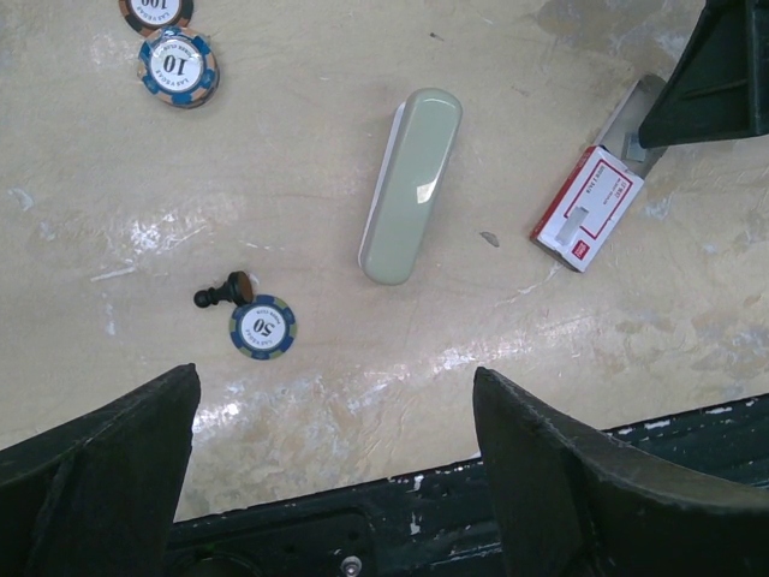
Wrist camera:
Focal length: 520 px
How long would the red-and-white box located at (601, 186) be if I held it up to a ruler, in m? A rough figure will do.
approximately 0.07 metres

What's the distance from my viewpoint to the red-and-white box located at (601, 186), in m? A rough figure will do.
approximately 0.31 metres

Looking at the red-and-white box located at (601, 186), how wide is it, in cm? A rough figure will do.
approximately 4 centimetres

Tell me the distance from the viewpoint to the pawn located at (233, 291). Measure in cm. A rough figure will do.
approximately 29 centimetres

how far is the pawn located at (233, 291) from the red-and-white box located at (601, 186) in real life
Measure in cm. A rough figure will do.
approximately 23 centimetres

